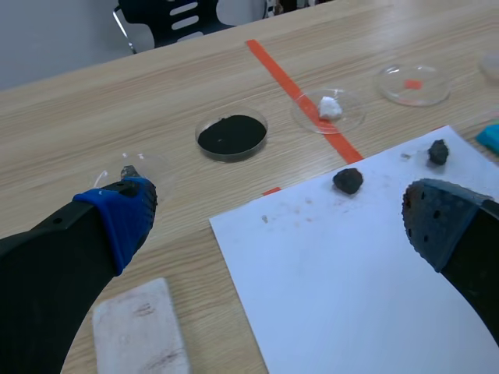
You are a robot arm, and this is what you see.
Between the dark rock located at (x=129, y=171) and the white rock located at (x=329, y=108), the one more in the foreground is the dark rock.
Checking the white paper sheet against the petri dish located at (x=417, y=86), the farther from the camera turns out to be the petri dish.
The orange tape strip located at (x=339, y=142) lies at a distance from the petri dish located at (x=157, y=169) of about 216 millimetres.
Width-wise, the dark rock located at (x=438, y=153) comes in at 19 millimetres.
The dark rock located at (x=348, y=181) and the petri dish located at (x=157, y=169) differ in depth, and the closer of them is the dark rock.
